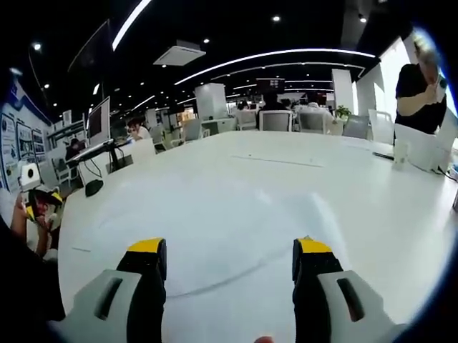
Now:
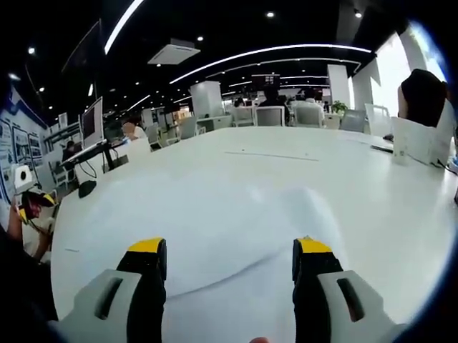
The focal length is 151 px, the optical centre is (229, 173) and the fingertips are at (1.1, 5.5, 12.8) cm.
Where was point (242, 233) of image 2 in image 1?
[248, 236]
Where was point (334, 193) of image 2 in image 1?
[337, 198]
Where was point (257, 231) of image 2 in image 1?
[263, 234]
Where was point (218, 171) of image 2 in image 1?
[226, 175]
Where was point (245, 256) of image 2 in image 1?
[248, 258]
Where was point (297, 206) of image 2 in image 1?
[301, 210]
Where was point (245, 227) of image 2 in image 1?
[251, 230]
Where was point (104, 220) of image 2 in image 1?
[110, 220]
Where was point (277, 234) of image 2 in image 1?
[282, 237]
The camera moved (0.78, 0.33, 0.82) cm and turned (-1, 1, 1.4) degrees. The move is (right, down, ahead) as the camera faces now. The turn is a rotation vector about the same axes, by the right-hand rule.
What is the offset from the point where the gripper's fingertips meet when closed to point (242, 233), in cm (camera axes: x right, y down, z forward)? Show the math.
Match in image 1: (248, 236)
Lens distortion: small
Corrected for the turn = (248, 236) rotated by (1, -1, -1.4) degrees = (247, 232)
Shift in x = 247 - 242 = 5 px, too small to triangulate
Estimated depth ~ 16.6 cm
Right of the camera ~ 1.6 cm
Down from the camera ~ 7.1 cm
From the fingertips = (right, down, depth) - fingertips = (1.6, 7.1, 16.6) - (1.1, 5.5, 12.8) = (0.5, 1.6, 3.8) cm
Between the fingers? no
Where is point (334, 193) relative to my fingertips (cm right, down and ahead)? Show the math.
Match in image 1: (337, 198)
Lens distortion: too large to triangulate
Estimated depth ~ 20.2 cm
Right of the camera ~ 17.3 cm
Down from the camera ~ 3.3 cm
From the fingertips = (right, down, depth) - fingertips = (17.3, 3.3, 20.2) - (1.1, 5.5, 12.8) = (16.2, -2.2, 7.4) cm
Between the fingers? no
